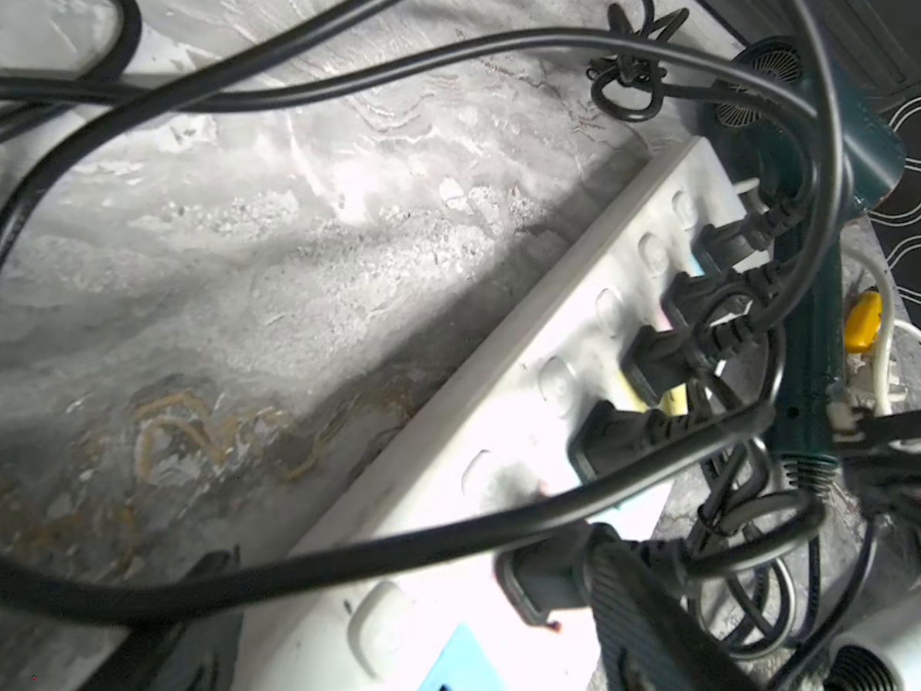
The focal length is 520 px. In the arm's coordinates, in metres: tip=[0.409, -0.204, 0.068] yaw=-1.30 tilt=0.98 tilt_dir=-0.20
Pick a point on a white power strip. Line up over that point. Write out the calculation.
White power strip: pixel (342, 649)
Going straight down, the gripper lands at: (360, 568)
Offset right in the image ≈ -0.003 m
Offset up in the image ≈ -0.014 m
Image right, in the arm's axes = (cos(yaw), sin(yaw)) = (cos(-1.30), sin(-1.30)) = (0.267, -0.964)
Image up, in the arm's axes = (-sin(yaw), cos(yaw)) = (0.964, 0.267)
Move = offset right · image right + offset up · image up = -0.003 · (0.267, -0.964) + (-0.014) · (0.964, 0.267) = (-0.014, -0.001) m
Goal = tip + move = (0.409, -0.204) + (-0.014, -0.001) = (0.395, -0.205) m
Distance to move = √((-0.014)² + (-0.001)²) = 0.014 m
Lined up before moving (within 0.02 m)? 0.014 < 0.02, so yes
